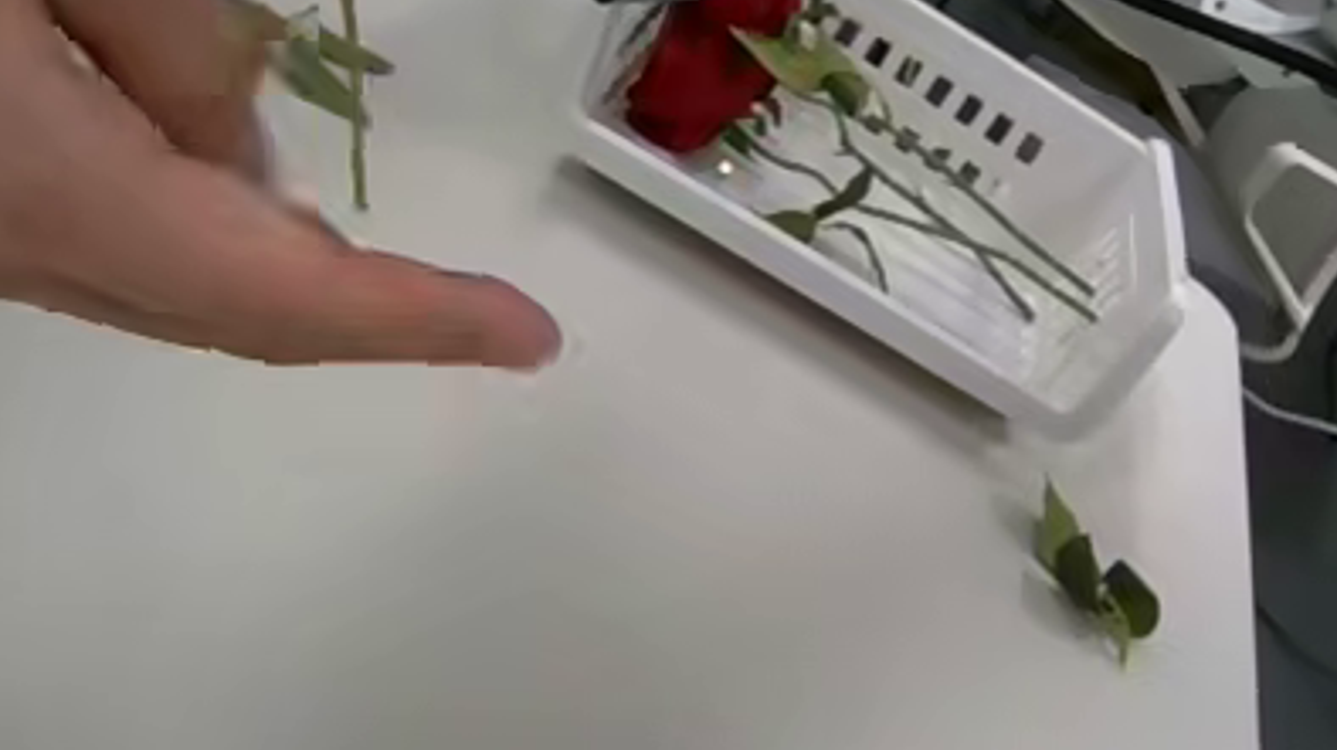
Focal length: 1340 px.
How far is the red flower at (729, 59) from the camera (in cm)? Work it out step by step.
Physical size: about 7.2 cm
Edges: (661, 25), (770, 80)
Size in pixels = sqrt((770 - 661)^2 + (80 - 25)^2) = 122 px
Depth = focal length * physical size / size in pixels = 1340 * 7.2 / 122 = 79.1 cm
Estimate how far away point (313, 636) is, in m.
0.462
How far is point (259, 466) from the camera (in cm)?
50.3
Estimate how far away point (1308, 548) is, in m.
2.654
